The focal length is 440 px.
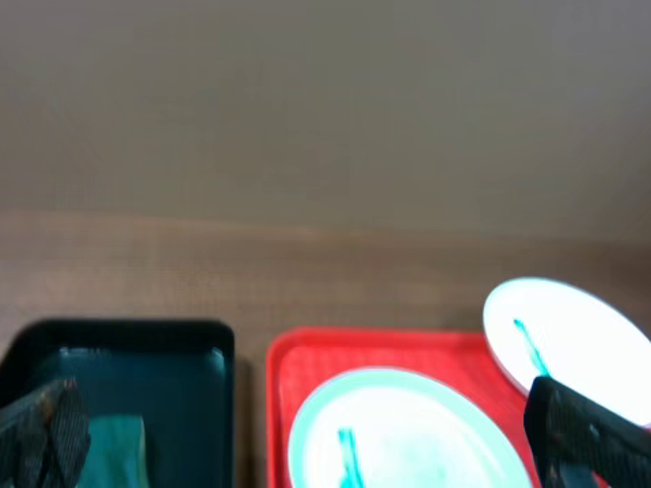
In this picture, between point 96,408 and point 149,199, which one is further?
point 149,199

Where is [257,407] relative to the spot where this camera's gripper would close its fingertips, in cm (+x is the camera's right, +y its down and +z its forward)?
(-5.6, 11.1, 29.2)

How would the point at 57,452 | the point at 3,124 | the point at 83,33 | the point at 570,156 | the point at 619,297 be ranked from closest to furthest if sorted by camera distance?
the point at 57,452 < the point at 83,33 < the point at 3,124 < the point at 619,297 < the point at 570,156

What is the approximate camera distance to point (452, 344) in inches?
19.02

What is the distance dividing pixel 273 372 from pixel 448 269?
1.068 ft

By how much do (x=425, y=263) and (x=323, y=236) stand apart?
0.153 m

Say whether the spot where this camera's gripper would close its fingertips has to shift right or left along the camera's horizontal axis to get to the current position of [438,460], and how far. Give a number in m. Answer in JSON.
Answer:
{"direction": "right", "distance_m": 0.098}

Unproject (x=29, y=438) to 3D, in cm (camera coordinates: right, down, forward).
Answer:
(-5.2, 3.4, 7.4)

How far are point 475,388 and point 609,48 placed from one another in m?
0.496

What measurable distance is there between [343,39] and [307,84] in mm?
70

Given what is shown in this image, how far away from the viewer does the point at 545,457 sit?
0.294ft

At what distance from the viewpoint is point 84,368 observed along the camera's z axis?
38.8 cm

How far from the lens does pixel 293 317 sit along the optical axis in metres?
0.496

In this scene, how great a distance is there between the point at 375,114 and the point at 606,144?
37.2 centimetres

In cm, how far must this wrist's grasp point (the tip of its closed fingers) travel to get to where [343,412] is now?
31.6

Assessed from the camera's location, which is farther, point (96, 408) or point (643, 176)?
point (643, 176)

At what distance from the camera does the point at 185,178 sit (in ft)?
2.007

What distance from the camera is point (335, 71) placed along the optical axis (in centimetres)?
56.5

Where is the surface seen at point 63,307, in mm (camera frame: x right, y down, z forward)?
(-280, 67, 456)

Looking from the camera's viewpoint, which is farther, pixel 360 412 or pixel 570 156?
pixel 570 156

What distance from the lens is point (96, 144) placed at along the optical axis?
22.36 inches

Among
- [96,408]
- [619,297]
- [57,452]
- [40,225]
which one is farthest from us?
[619,297]

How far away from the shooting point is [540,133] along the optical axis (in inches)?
25.90

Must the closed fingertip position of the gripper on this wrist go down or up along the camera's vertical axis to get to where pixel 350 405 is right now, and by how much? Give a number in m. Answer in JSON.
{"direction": "down", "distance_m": 0.111}

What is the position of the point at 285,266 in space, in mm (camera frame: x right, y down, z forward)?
(-53, 30, 580)

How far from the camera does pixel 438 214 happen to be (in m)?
0.708

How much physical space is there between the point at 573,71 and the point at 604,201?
0.244 m
